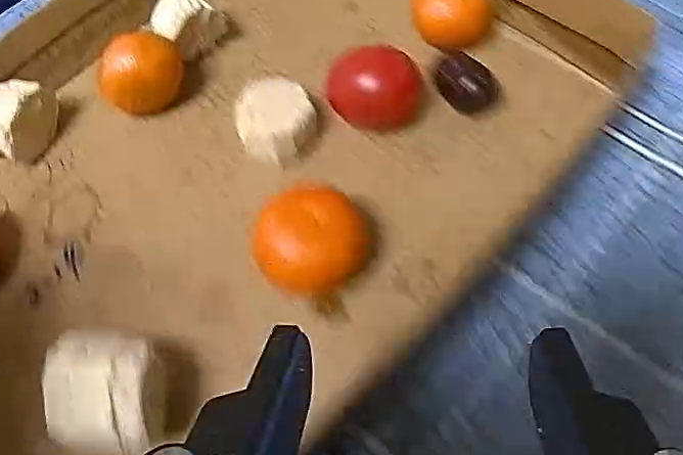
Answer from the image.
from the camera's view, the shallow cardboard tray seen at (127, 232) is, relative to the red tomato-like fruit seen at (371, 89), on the left.
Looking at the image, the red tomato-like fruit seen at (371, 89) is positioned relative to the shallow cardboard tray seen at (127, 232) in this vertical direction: up.
